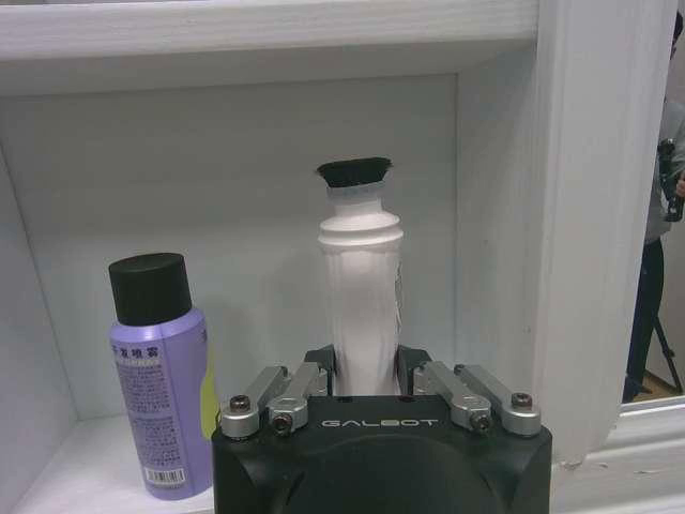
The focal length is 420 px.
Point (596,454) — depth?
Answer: 21.5 cm.
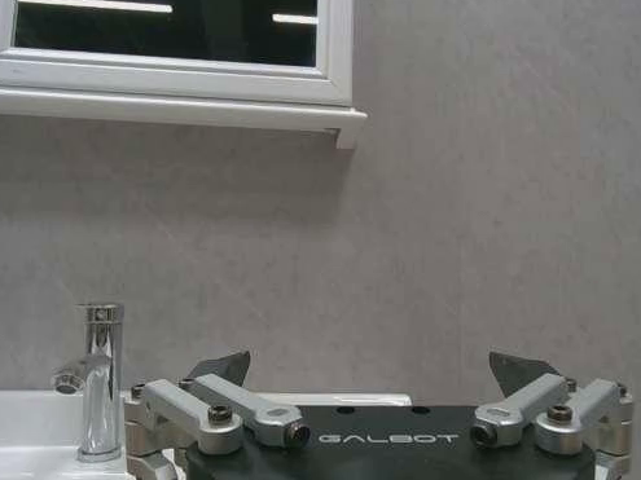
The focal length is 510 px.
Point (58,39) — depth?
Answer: 64.9 cm.
